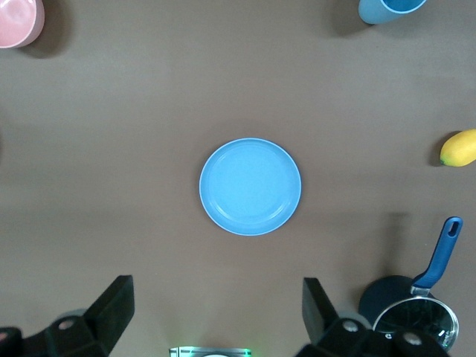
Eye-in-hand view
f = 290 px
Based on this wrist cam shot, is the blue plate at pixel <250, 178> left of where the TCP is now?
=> No.
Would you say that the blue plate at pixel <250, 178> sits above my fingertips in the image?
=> Yes.
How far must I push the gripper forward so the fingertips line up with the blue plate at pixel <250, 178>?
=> 42 cm.
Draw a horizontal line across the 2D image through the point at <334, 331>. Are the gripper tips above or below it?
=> Above.
